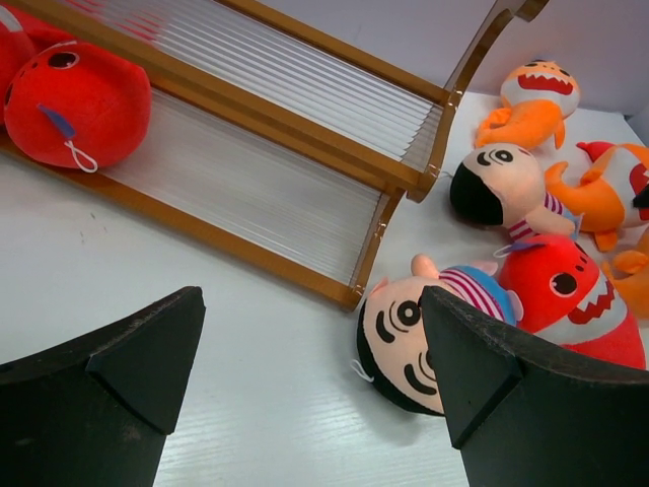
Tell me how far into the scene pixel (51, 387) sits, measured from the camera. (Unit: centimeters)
6.9

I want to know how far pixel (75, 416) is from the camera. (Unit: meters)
0.075

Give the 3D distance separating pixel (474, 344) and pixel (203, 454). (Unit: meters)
0.279

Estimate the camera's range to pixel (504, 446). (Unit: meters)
0.082

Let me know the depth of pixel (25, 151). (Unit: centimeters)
34.8

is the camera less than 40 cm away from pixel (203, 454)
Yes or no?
Yes

